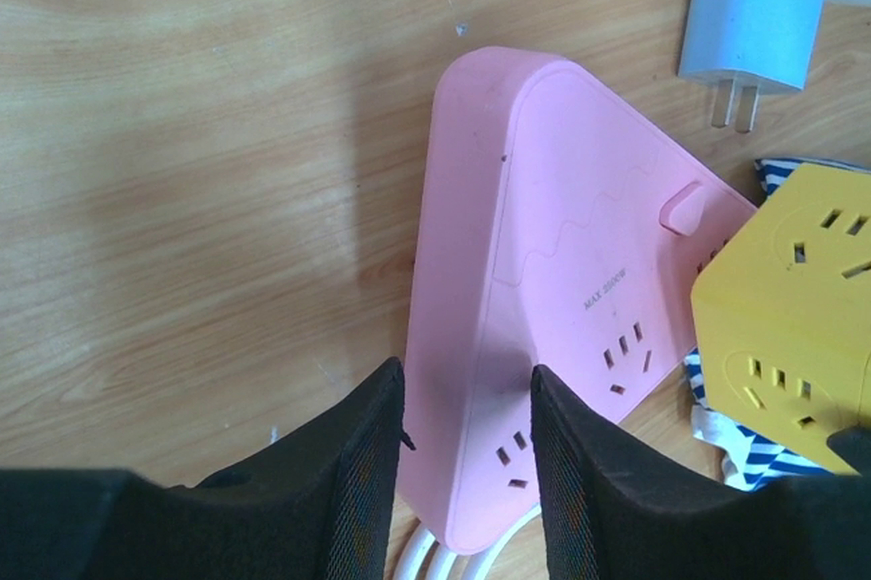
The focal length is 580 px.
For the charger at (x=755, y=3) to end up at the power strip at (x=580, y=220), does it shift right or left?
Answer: left
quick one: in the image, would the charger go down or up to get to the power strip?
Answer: down
